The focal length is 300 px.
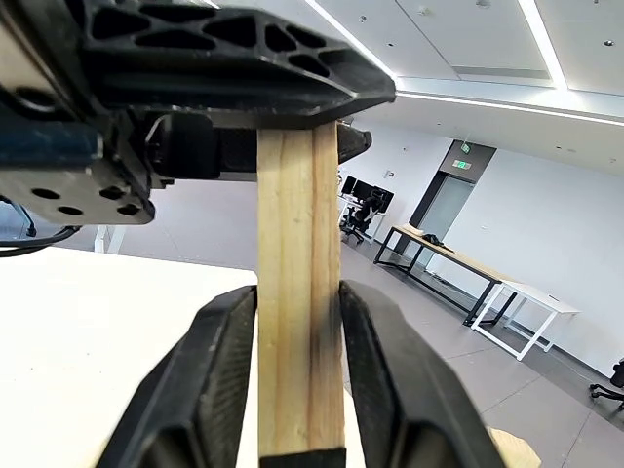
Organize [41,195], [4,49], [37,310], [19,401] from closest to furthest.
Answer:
1. [4,49]
2. [41,195]
3. [19,401]
4. [37,310]

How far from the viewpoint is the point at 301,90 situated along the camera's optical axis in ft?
0.272

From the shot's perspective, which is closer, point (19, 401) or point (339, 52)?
point (339, 52)

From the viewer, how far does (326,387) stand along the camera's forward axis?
3.72 inches

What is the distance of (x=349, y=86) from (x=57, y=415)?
419 millimetres

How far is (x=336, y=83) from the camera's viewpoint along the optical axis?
8.4 cm

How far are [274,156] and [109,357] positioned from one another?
0.440m

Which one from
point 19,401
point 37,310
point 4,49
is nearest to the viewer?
point 4,49

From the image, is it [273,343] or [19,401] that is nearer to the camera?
[273,343]

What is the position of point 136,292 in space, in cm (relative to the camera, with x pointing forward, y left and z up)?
(55.6, 31.7, -5.8)

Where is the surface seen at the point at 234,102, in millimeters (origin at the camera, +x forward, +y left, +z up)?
(80, 19, 43)

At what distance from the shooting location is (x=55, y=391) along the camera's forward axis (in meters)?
0.336

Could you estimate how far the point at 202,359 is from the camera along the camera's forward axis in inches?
2.47

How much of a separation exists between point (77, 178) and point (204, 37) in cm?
5.1

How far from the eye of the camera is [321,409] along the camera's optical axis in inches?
3.71

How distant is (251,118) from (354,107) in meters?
0.032

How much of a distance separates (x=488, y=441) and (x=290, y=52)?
97mm

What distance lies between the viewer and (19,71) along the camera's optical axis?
0.221 ft

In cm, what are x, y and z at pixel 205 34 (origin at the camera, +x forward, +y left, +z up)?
(7.4, 2.5, 5.6)

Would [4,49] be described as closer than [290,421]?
Yes

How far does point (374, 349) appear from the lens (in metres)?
0.064

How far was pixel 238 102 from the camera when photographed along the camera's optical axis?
8.0 cm

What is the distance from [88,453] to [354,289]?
0.360 m
